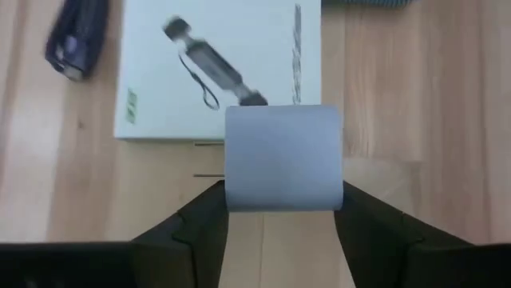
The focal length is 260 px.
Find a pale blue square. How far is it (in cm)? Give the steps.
Pixel: (284, 157)
Edges: (225, 159), (341, 157)
Apparent size = √((341 − 225)² + (159 − 157)²) = 116 px
Actual size ≈ 4.2 cm
Distance from the camera = focal length × actual size ÷ apparent size = 260 × 4.2 ÷ 116 = 9.4 cm
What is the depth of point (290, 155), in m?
0.093
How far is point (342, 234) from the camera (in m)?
0.092
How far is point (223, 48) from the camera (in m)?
0.143
